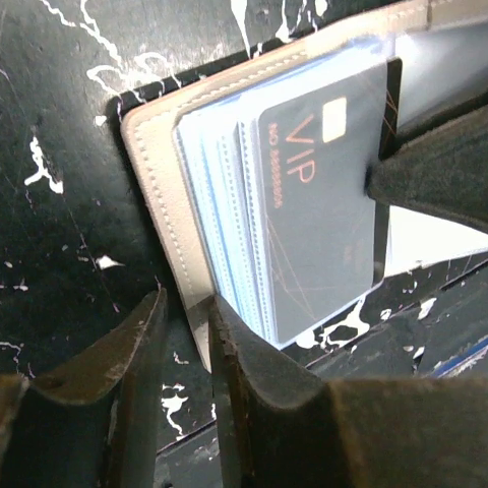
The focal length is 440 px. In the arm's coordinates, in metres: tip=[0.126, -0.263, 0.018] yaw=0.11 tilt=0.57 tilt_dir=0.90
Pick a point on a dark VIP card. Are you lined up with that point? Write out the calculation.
Dark VIP card: pixel (320, 129)
Where the gripper would land: (183, 300)
Offset right in the image ≈ 0.043 m
Offset up in the image ≈ 0.055 m
Image right, in the arm's axes = (cos(yaw), sin(yaw)) = (cos(0.11), sin(0.11)) = (0.994, 0.110)
Image up, in the arm's axes = (-sin(yaw), cos(yaw)) = (-0.110, 0.994)
Move = offset right * image right + offset up * image up = 0.043 * (0.994, 0.110) + 0.055 * (-0.110, 0.994) = (0.037, 0.059) m
Target = tip + move = (0.126, -0.263) + (0.037, 0.059) = (0.163, -0.204) m
Length of the move = sqrt(0.037^2 + 0.059^2) = 0.070 m
Lined up (within 0.02 m)? 0.070 >= 0.02, so no
